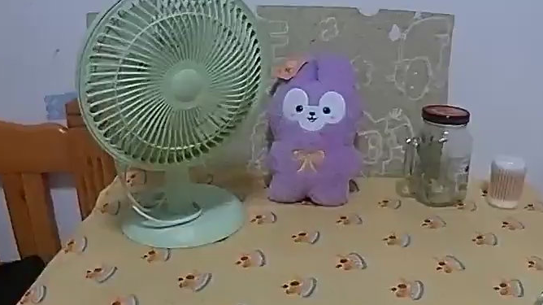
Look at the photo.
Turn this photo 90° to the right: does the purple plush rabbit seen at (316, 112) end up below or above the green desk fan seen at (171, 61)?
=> Below
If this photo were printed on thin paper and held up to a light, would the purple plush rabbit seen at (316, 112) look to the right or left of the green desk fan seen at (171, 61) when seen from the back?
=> Left
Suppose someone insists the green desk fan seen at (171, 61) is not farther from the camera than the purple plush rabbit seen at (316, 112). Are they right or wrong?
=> Right
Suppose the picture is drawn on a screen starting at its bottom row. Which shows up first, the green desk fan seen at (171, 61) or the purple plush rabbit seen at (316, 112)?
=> The purple plush rabbit
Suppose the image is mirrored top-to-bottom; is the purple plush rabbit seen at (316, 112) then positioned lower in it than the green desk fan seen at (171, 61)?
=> No
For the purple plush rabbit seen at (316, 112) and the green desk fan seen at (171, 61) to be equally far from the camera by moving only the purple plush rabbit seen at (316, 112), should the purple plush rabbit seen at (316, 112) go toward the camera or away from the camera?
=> Toward the camera
